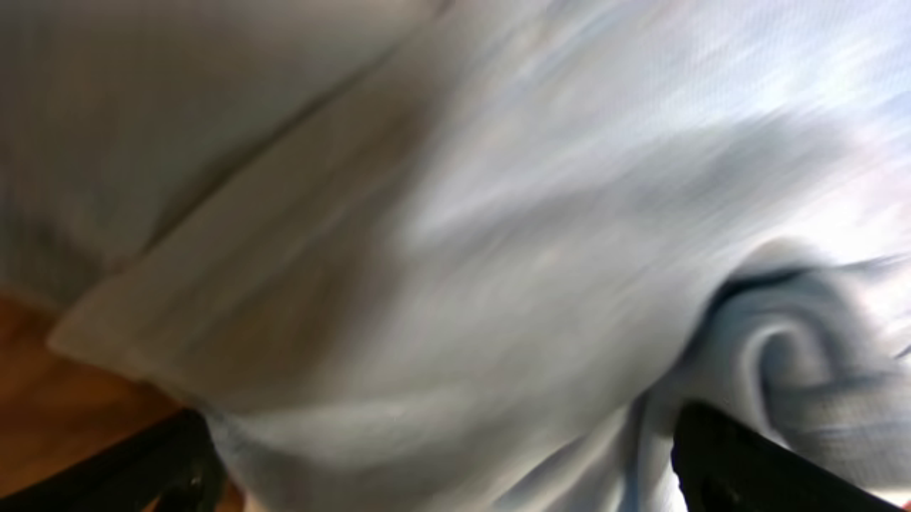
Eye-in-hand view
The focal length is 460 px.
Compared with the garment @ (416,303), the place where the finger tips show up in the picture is lower.
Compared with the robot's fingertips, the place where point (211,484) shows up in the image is lower.
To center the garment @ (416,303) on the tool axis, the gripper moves 0.01 meters to the left and 0.03 meters up.
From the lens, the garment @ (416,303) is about 0.08 meters away.
